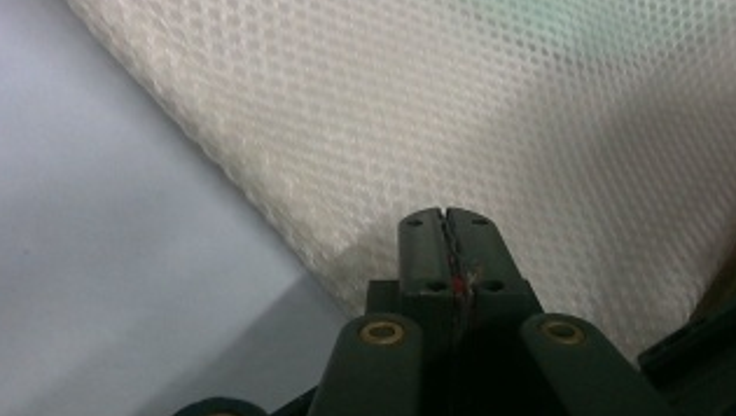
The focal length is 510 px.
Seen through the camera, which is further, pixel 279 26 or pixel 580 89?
pixel 580 89

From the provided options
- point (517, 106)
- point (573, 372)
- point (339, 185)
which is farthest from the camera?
point (517, 106)

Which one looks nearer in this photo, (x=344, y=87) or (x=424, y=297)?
(x=424, y=297)

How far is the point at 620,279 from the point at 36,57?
14.8cm

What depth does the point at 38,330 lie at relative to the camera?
92mm

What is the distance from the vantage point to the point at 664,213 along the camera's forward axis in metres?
0.143

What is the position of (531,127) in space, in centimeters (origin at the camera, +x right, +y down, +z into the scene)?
(4.6, -2.3, 14.2)

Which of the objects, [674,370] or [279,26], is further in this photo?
[279,26]

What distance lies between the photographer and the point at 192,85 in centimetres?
11.4

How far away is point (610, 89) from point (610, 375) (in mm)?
124

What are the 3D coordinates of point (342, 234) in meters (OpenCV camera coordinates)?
(-0.006, 0.006, 0.112)

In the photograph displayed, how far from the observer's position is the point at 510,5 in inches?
6.07

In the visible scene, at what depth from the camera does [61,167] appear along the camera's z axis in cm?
10.5

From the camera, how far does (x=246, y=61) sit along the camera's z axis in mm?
122

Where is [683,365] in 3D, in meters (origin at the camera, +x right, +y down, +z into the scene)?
(0.063, 0.032, 0.096)

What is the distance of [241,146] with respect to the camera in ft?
0.369

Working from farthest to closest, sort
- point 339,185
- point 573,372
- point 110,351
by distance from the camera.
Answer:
1. point 339,185
2. point 110,351
3. point 573,372

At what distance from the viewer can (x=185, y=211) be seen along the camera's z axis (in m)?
0.108

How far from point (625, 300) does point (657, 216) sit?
31 mm

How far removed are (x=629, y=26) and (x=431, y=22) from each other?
0.231 ft

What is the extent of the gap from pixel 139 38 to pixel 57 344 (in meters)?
0.065

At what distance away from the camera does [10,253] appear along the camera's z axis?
0.096m

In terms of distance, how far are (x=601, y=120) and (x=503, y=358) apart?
106 millimetres
